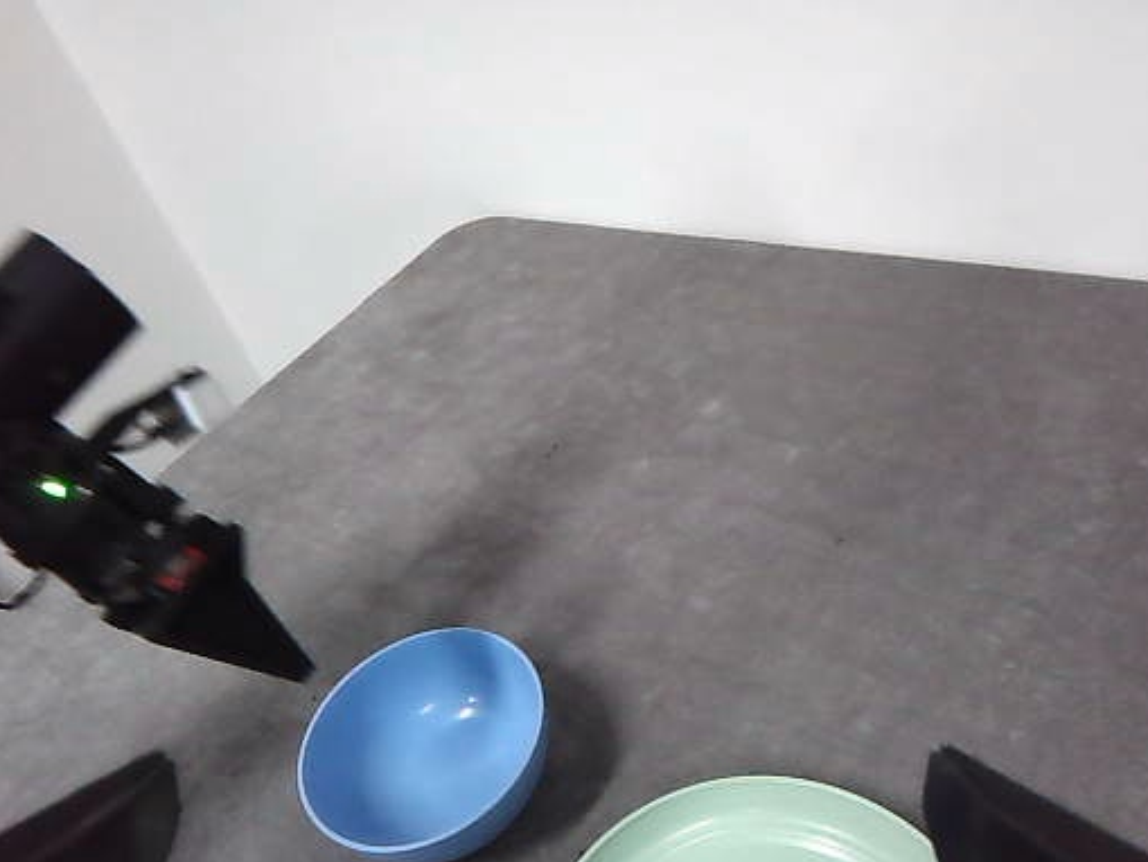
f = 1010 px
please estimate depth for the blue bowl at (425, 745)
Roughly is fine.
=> 57 cm
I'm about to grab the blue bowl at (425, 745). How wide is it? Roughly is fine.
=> 13 cm
